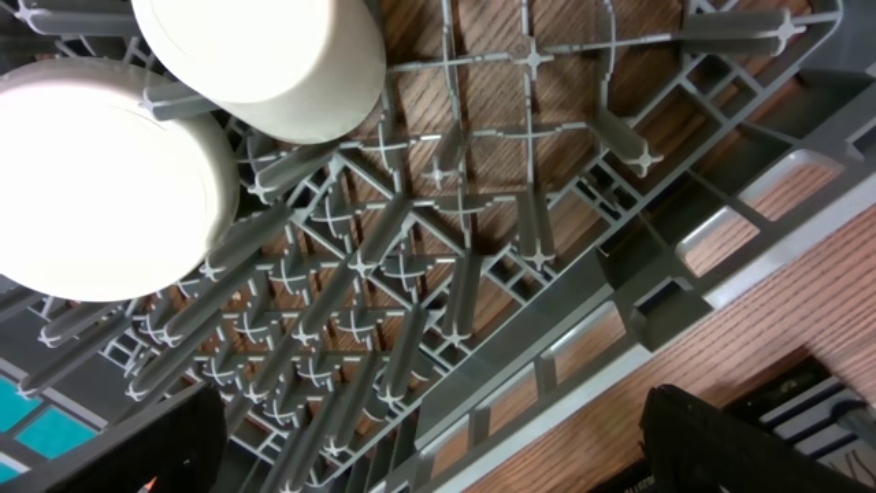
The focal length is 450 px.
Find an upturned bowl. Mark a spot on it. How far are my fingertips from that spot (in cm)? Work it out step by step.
Where the fingertips would meet: at (433, 407), depth ≈ 9.5 cm
Upturned bowl: at (101, 192), depth ≈ 18.9 cm
Forward = object depth - fingertip depth = 18.9 - 9.5 = 9.4 cm
Right of the fingertips ≈ -14.2 cm
Down from the fingertips ≈ -5.7 cm
Distance = √(forward² + right² + down²) = √(9.4² + (-14.2)² + (-5.7)²) = 18.0 cm
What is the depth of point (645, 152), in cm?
15.4
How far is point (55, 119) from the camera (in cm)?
17.6
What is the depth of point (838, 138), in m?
0.162
